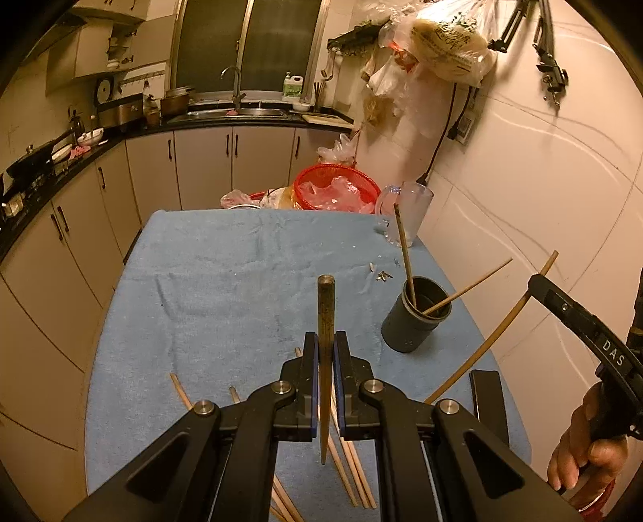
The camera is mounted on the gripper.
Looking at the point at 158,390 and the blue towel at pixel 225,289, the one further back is the blue towel at pixel 225,289.
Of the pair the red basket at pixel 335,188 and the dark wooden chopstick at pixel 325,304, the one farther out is the red basket.
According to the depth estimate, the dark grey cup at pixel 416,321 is 31 cm from the camera.
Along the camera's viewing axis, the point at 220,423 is 6 cm out.
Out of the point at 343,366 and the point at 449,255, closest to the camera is the point at 343,366.
